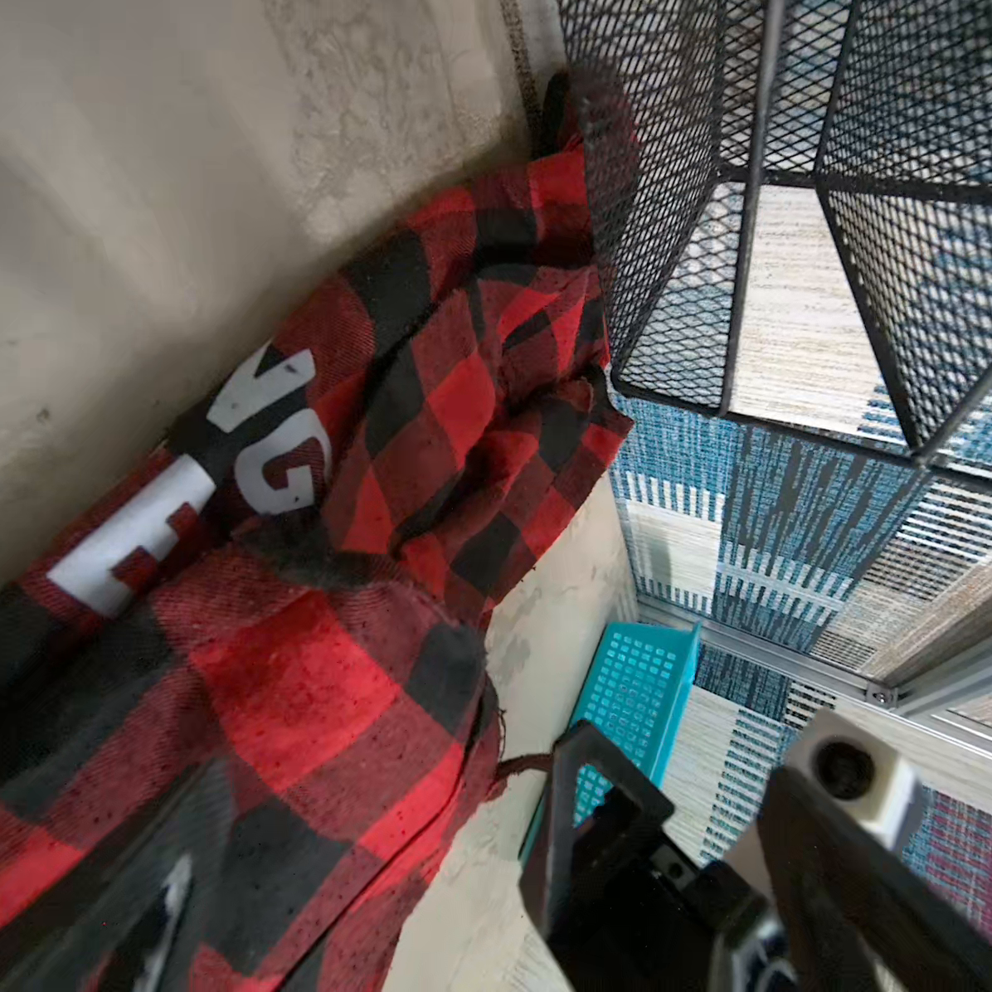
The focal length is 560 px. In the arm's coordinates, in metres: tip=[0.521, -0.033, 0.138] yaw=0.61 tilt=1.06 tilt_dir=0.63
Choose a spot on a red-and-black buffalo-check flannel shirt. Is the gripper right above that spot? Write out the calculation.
Red-and-black buffalo-check flannel shirt: at (250, 616)
Spot straight below the gripper: (200, 642)
Offset right in the image ≈ 0.009 m
Offset up in the image ≈ 0.002 m
Image right, in the arm's axes = (cos(yaw), sin(yaw)) = (cos(0.61), sin(0.61)) = (0.820, 0.573)
Image up, in the arm's axes = (-sin(yaw), cos(yaw)) = (-0.573, 0.820)
Move = offset right · image right + offset up · image up = 0.009 · (0.820, 0.573) + 0.002 · (-0.573, 0.820) = (0.006, 0.007) m
New position = tip + move = (0.521, -0.033) + (0.006, 0.007) = (0.527, -0.026) m
Length of the move = √(0.006² + 0.007²) = 0.009 m
Lined up (within 0.02 m)? 0.009 < 0.02, so yes
